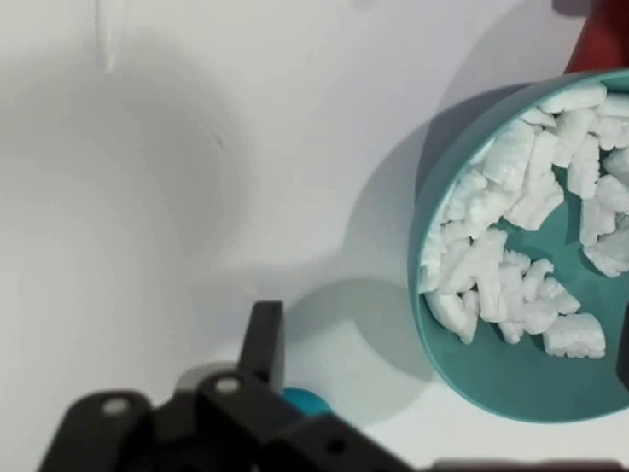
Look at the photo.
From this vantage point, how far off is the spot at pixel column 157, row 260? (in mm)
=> 302
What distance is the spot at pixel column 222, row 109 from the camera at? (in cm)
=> 27.7
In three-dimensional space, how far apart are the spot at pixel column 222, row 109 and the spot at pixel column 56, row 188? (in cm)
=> 8.1
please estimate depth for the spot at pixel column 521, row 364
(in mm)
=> 322
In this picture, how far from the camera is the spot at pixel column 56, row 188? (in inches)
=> 11.0
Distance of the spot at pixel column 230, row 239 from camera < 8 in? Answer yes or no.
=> No.
